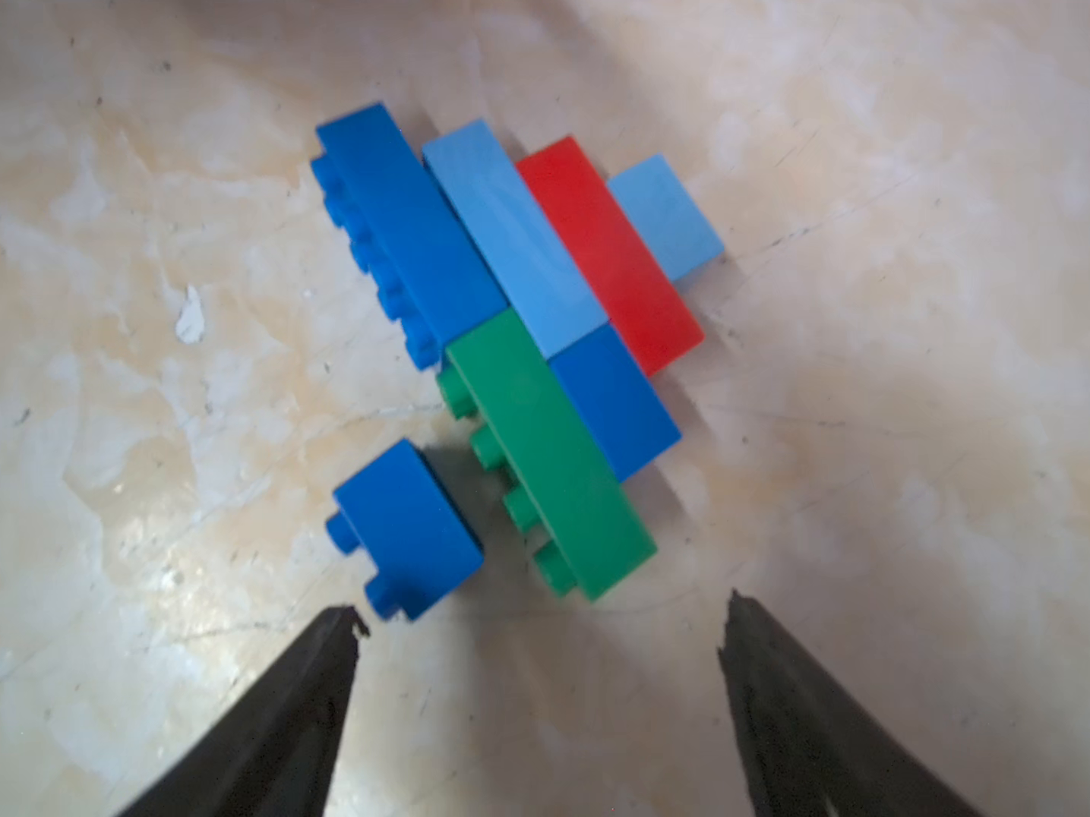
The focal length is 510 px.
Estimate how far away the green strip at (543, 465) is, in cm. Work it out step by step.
Physical span ≈ 6.4 cm
Edges: (466, 335), (613, 584)
Apparent span = √((613 - 466)² + (584 - 335)²) = 289 px
Depth = focal length · physical span / apparent span = 510 · 6.4 / 289 = 11.3 cm
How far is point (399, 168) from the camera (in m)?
0.14
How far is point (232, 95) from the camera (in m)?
0.17
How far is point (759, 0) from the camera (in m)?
0.21
